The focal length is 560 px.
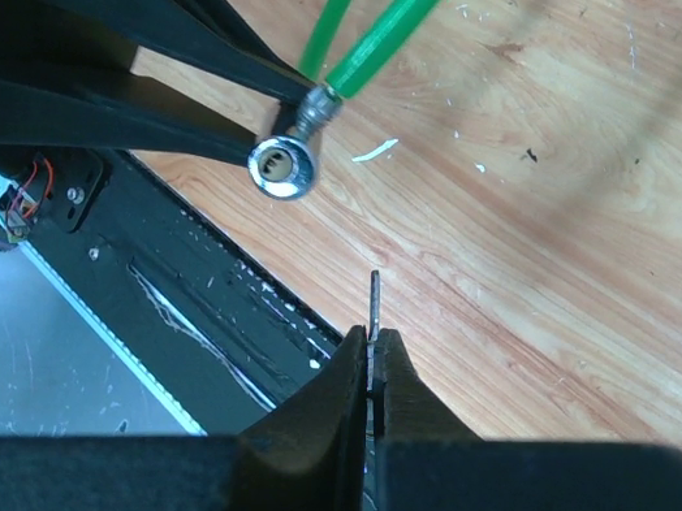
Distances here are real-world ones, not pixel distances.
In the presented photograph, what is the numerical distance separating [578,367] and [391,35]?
212 mm

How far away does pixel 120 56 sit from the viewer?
0.212 meters

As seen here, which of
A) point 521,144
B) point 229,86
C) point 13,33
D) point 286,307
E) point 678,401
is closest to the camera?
point 13,33

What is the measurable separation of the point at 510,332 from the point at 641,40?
0.573 ft

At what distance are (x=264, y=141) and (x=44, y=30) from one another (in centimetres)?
7.4

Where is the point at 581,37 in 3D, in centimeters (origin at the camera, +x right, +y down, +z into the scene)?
(13.5, -12.3, 30.3)

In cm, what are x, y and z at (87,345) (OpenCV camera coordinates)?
(-20.6, 7.4, 48.0)

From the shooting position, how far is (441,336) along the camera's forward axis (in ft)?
1.095

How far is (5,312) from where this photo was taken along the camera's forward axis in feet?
1.755

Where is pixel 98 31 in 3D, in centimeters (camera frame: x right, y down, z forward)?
(-8.1, -7.5, 19.8)

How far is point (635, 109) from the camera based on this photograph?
0.287 meters

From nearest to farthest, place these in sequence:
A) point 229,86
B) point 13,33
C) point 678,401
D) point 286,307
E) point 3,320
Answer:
point 13,33 → point 678,401 → point 286,307 → point 229,86 → point 3,320

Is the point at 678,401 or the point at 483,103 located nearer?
the point at 678,401

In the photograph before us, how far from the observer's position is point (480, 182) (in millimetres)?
327

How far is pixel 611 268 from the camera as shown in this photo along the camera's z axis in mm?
289

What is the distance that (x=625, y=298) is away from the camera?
285 mm

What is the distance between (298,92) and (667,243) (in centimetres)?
20.9

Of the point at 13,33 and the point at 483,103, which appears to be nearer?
the point at 13,33

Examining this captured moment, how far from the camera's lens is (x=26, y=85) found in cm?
16.2

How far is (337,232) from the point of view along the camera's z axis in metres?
0.373

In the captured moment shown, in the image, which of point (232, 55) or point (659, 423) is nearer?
point (232, 55)

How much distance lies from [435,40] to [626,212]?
157mm

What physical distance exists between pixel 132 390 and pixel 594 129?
1.257 feet
